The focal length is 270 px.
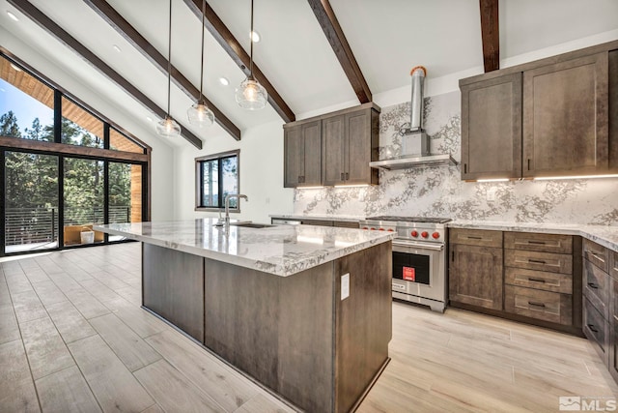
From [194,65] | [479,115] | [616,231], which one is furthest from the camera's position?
[194,65]

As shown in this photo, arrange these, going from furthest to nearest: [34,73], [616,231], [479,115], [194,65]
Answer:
[34,73]
[194,65]
[479,115]
[616,231]

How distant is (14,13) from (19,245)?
161 inches

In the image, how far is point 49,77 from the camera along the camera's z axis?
5.47 metres

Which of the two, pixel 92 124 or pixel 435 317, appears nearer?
pixel 435 317

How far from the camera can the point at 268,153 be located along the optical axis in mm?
5359

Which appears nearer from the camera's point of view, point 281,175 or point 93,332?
point 93,332

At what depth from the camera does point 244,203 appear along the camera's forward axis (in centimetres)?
587

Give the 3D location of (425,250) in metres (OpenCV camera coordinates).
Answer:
(1.21, 0.46, 2.78)

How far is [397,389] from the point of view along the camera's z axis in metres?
1.59

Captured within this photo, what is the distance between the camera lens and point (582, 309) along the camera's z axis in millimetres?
2170

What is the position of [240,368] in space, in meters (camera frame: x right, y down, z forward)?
(-0.44, 1.05, 1.73)

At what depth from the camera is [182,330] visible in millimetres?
2232

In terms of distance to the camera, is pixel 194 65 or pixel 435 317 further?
pixel 194 65

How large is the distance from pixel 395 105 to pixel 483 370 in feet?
10.5

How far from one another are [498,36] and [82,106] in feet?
25.4

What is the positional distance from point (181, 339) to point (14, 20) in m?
6.44

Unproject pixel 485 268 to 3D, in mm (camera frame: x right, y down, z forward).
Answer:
(1699, 596, 2572)

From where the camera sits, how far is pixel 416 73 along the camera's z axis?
3332 millimetres

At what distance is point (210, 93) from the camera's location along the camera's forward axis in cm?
509

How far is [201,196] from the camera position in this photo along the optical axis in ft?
23.1

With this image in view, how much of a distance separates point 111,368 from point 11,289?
2780 millimetres

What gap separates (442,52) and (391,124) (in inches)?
39.1
